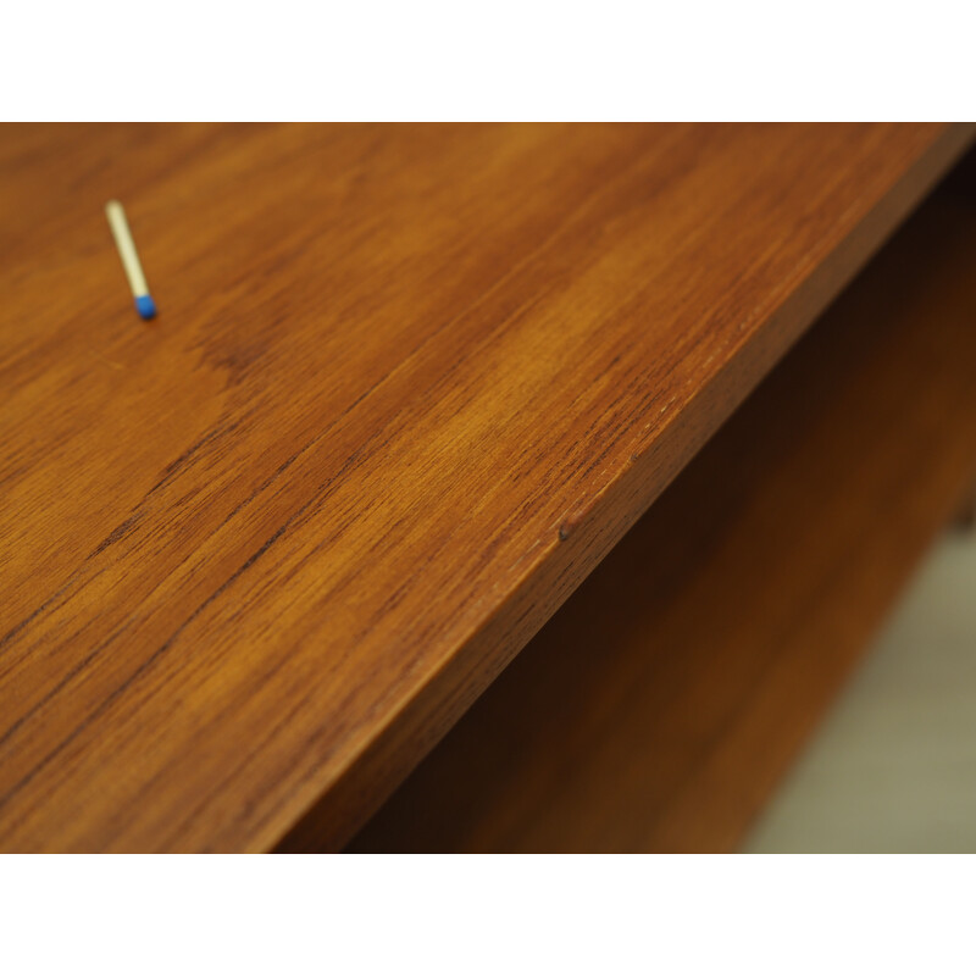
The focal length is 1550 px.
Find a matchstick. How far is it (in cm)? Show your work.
Pixel: (129, 259)
Opposite edges: (110, 200), (149, 317)
Span in the image = √((149 − 110)² + (317 − 200)²) = 123 px
Physical span ≈ 3.3 cm
Depth = focal length × physical span ÷ span in the image = 1550 × 3.3 ÷ 123 = 41.6 cm
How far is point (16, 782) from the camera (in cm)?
30.7
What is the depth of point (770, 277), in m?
0.398
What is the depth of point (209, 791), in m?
0.302
